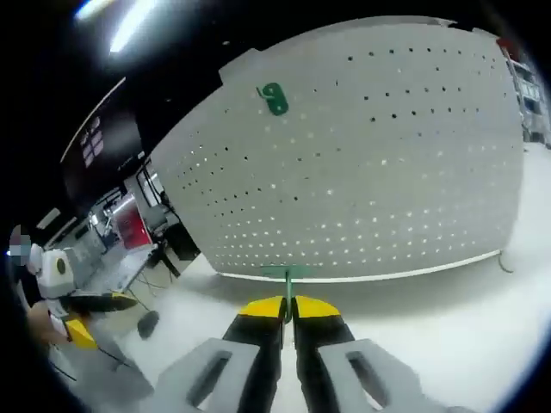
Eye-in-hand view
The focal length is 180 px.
The depth at the point at (208, 161) is 0.28 metres.
How much farther the point at (272, 253) is than the point at (427, 146) from the camera: 0.18 metres.
The point at (382, 73) sits 0.14 metres from the camera.
Between the point at (188, 330) and the point at (324, 184), the nearer to the camera turns out to be the point at (324, 184).
Along the camera's viewing axis, the point at (207, 99) is 0.22 metres out.
The actual distance between the point at (272, 253) and the point at (324, 184) is close to 0.17 metres.
The distance separating the point at (427, 146) and the point at (382, 73) is roughly 0.10 metres.
